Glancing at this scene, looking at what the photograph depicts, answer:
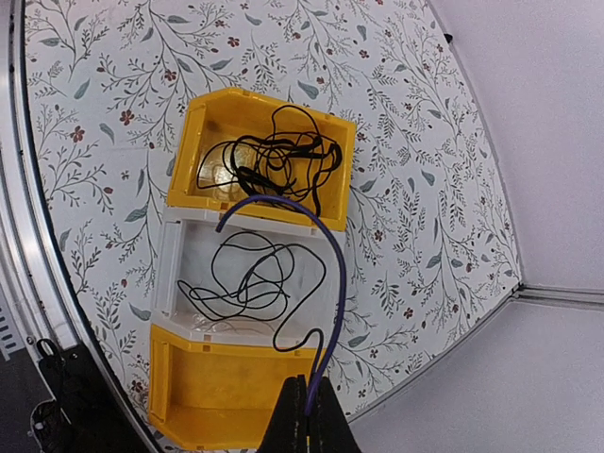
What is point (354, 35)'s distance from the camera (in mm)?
440

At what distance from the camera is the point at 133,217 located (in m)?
0.32

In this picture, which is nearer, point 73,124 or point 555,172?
point 73,124

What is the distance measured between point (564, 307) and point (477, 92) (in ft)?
1.55

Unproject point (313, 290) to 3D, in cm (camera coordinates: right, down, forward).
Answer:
(1.1, 7.3, 35.2)

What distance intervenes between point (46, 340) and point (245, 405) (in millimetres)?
248

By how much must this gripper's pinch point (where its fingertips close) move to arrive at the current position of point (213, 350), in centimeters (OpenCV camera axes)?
(-8.3, 6.2, 17.6)

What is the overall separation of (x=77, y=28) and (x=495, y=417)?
77.3 cm

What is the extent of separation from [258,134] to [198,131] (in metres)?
0.08

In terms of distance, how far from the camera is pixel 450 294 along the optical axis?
1.571 ft

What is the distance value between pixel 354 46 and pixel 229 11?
0.19 m

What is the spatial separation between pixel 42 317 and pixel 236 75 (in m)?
0.37

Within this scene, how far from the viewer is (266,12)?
0.39 meters

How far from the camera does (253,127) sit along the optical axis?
35.4 centimetres

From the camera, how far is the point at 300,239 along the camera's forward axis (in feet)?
1.25

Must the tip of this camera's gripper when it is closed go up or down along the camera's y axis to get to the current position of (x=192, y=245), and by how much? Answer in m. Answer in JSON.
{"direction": "up", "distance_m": 0.029}

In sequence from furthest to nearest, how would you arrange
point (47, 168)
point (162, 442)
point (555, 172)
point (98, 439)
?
point (555, 172)
point (162, 442)
point (47, 168)
point (98, 439)

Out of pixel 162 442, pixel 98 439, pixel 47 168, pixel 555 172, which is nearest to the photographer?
pixel 98 439

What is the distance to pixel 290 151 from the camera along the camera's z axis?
37.2 cm

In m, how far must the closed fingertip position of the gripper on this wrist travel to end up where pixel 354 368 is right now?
0.35

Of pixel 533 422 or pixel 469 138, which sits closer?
pixel 533 422

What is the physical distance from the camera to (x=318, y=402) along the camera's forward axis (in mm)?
75

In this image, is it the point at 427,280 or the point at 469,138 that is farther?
the point at 469,138

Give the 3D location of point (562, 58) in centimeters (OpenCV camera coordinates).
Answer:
(42.9, -27.6, 36.3)

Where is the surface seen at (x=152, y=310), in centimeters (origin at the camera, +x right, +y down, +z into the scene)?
(-16.7, 9.5, 32.1)

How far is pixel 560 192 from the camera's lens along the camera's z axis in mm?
461

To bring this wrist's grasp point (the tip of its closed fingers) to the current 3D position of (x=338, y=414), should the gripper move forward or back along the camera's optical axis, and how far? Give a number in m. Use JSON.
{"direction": "back", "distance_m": 0.024}
